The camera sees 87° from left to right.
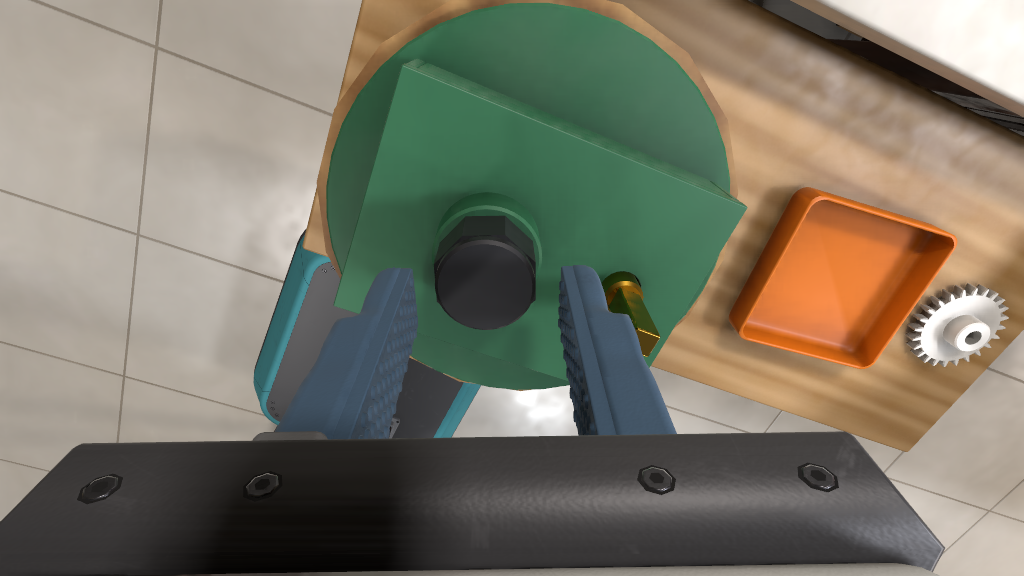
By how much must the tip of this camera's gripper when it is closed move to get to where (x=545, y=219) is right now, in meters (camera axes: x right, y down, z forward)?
(0.019, -0.027, 0.032)

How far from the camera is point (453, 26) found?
19.6 cm

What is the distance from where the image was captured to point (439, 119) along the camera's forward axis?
17.9cm

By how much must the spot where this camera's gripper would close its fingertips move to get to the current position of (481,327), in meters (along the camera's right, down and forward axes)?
(-0.002, 0.010, 0.008)

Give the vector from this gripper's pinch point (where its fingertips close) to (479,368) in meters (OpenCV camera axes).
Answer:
(-0.009, 0.037, 0.099)

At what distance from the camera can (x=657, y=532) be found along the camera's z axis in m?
0.062

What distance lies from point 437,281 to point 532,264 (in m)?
0.030

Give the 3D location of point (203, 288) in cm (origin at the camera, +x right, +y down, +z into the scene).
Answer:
(-73.2, 0.1, 127.8)

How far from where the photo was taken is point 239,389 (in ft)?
4.627

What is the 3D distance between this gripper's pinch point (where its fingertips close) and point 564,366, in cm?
7.4

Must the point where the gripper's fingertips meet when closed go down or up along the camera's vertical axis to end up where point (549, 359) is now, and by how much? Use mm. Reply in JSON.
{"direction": "down", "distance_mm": 27}

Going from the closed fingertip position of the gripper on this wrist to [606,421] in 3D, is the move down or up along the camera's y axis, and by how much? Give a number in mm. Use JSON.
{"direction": "down", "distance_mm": 22}

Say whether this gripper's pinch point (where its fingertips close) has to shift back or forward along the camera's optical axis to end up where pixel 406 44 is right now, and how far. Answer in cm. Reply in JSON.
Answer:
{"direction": "forward", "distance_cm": 3.5}

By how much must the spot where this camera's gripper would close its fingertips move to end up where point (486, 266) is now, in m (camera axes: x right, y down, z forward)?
(0.000, -0.009, -0.002)

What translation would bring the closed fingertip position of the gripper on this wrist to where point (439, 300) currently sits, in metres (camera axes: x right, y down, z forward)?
(-0.015, 0.002, 0.004)

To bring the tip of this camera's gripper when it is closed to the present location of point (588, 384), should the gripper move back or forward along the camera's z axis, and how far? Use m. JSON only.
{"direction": "back", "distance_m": 0.055}

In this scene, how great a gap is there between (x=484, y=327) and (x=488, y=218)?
1.40 inches

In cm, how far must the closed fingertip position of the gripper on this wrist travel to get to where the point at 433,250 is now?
3.2

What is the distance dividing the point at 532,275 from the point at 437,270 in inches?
1.14

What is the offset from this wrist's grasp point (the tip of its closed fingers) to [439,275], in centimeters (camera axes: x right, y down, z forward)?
(-1.5, -0.6, -0.1)
